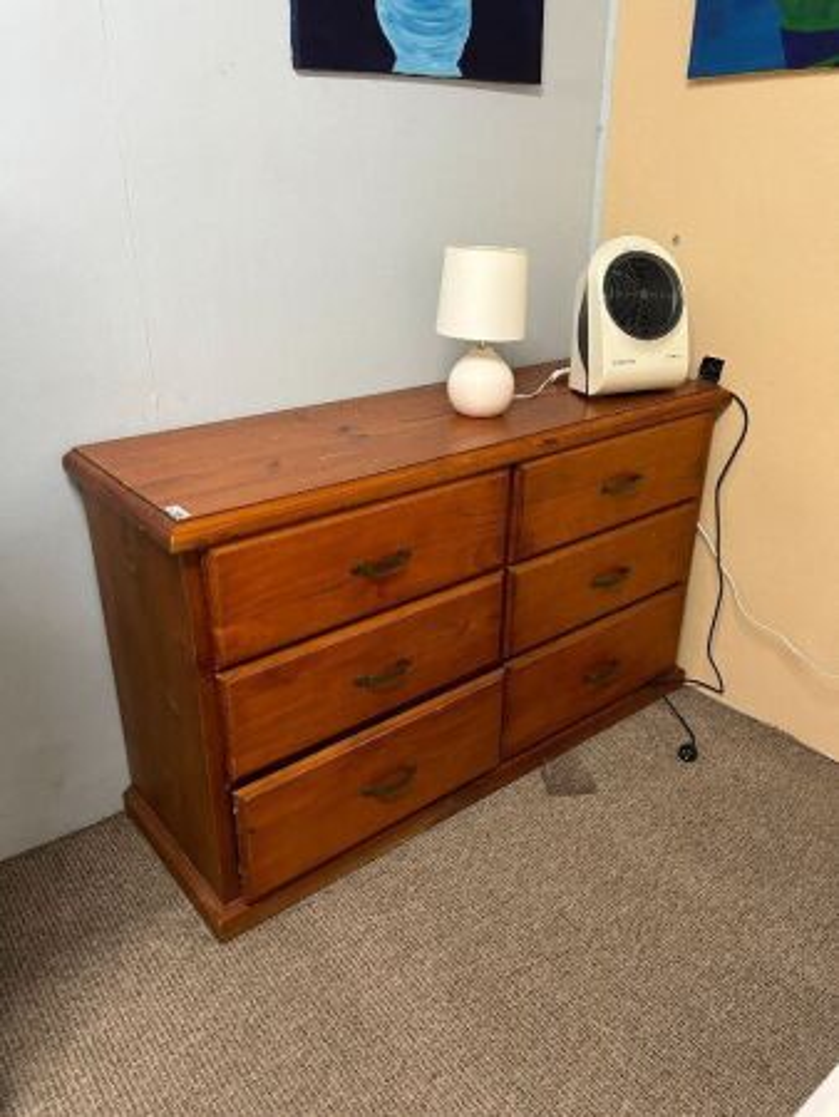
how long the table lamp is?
My estimate is 0.31 m.
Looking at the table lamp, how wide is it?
My estimate is 0.15 m.
